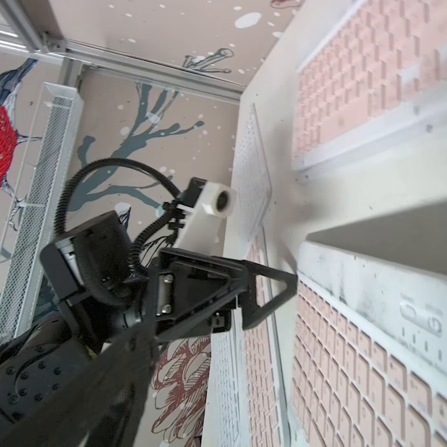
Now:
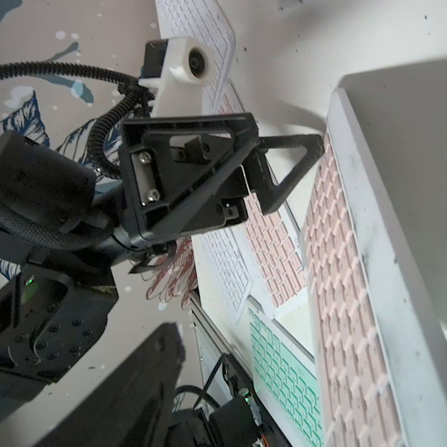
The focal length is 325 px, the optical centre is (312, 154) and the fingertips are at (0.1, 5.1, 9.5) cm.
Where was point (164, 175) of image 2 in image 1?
[177, 294]
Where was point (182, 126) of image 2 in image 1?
[198, 263]
